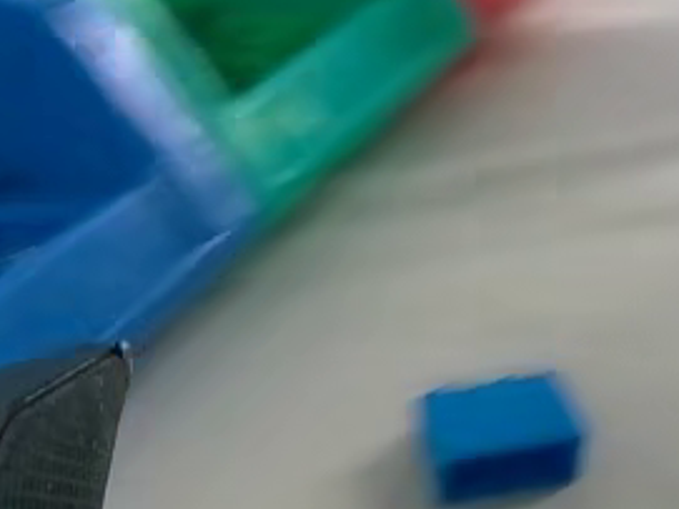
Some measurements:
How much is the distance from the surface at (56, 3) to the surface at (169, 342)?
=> 8.4 centimetres
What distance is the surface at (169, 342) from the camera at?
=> 25.2 centimetres
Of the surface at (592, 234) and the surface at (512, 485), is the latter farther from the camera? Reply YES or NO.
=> NO
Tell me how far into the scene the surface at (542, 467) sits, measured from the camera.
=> 20.0 centimetres
